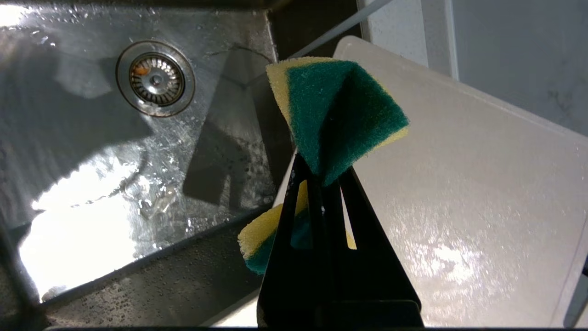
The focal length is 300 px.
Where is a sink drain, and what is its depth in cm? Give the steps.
Position in the image: (154, 71)
Endpoints: (155, 42), (155, 116)
Size in the image = 116 - 42 = 74 px
Real size ≈ 11.9 cm
Distance = focal length * real size / size in the image = 300 * 11.9 / 74 = 48.2 cm
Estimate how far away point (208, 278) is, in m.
0.384
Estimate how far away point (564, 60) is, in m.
0.422
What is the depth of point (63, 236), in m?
0.393
